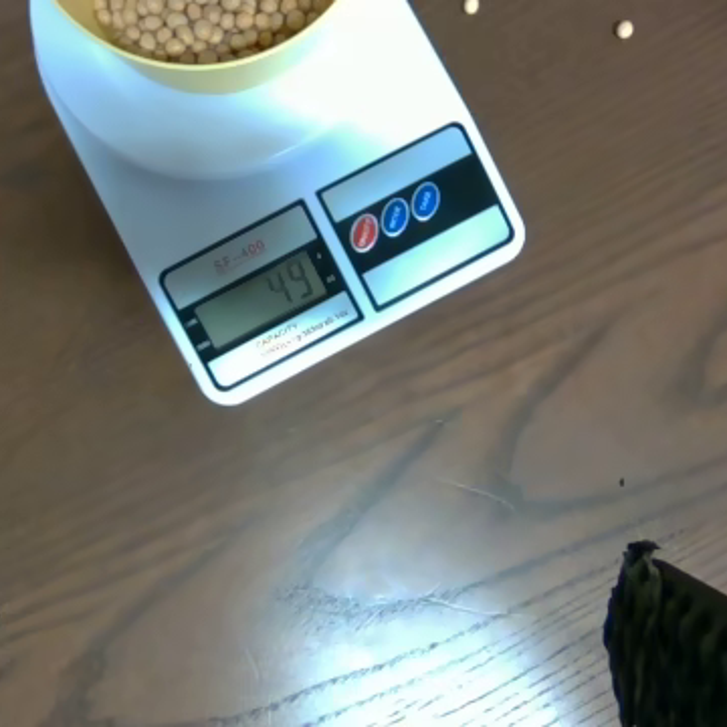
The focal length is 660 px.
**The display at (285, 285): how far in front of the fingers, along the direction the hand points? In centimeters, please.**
18.6 centimeters

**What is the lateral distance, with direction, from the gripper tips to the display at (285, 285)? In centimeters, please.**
left: 0.8 centimeters

